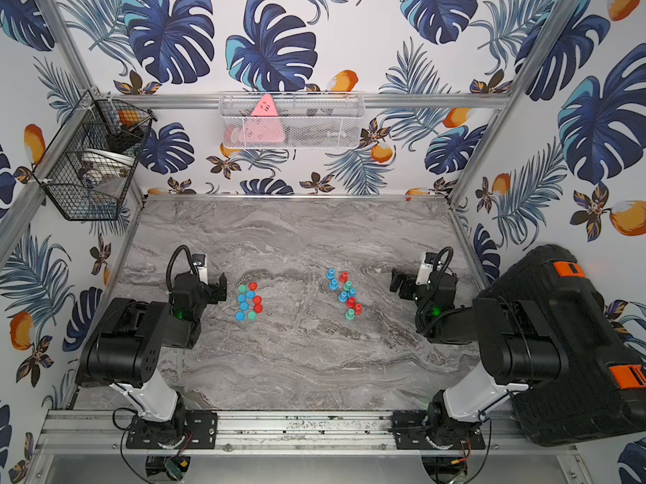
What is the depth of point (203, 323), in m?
0.935
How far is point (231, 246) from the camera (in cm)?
109.6
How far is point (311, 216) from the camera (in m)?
1.185
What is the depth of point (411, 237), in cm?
113.2
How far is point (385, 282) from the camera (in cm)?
101.5
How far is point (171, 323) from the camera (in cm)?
62.3
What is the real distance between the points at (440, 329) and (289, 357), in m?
0.380
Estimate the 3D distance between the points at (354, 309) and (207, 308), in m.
0.423
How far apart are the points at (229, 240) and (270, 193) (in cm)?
27.9
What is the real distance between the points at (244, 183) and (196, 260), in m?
0.493
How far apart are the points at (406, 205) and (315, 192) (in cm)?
34.0
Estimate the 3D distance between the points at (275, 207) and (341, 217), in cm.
24.5
